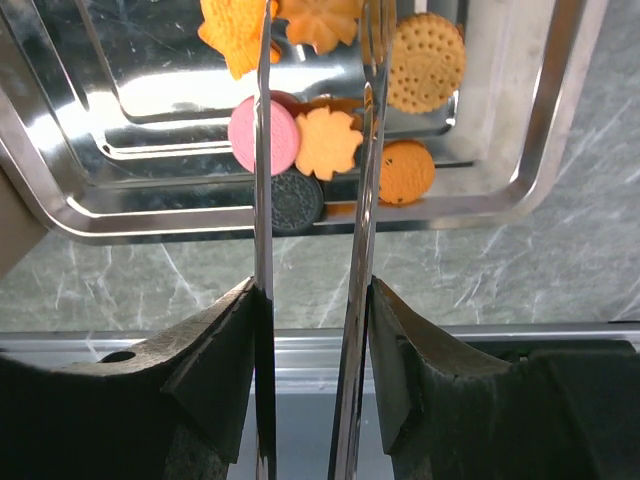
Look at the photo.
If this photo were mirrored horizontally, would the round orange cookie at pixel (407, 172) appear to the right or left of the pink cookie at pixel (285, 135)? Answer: left
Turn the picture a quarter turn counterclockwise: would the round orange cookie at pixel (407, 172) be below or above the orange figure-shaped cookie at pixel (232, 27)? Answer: above
